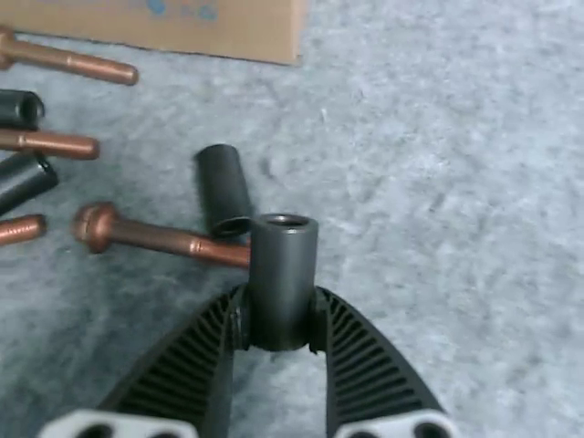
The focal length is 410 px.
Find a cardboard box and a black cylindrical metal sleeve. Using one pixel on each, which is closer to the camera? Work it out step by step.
Cardboard box: at (248, 29), depth ≈ 17.9 cm
Black cylindrical metal sleeve: at (285, 239), depth ≈ 11.1 cm
Comparison: 11.1 < 17.9
Closer to the camera: black cylindrical metal sleeve
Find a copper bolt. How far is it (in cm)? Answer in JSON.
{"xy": [15, 50], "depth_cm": 19.2}
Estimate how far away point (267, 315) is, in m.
0.117
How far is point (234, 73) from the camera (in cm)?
19.8
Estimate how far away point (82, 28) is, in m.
0.195
